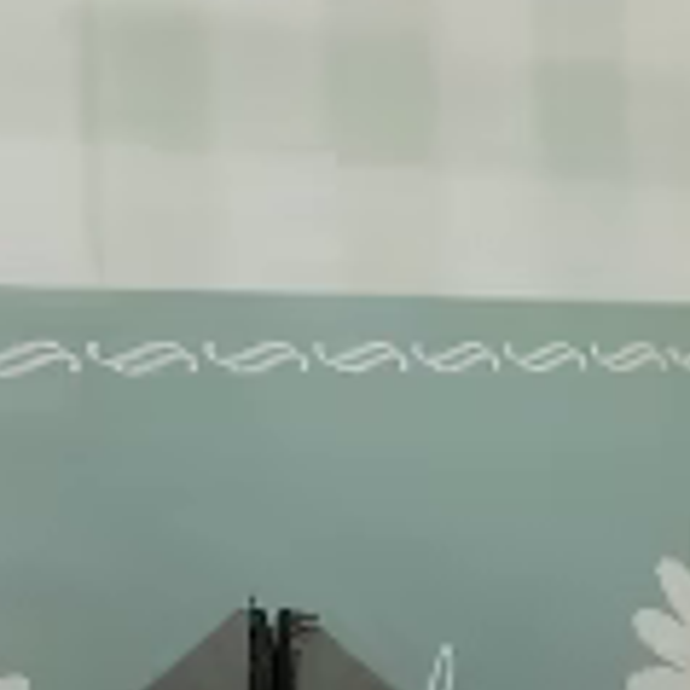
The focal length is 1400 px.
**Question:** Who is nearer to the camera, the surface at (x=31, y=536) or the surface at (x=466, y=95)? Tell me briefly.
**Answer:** Looks like the surface at (x=31, y=536).

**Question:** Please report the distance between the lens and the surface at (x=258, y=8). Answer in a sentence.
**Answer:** It's roughly 40.4 cm from the lens.

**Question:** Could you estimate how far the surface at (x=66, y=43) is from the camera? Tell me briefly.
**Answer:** Looks like 37.2 cm.

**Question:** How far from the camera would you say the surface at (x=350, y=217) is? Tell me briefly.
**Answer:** Depth: 41.3 cm.

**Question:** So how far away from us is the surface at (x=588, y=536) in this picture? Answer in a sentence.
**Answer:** I'd say 44.4 cm.

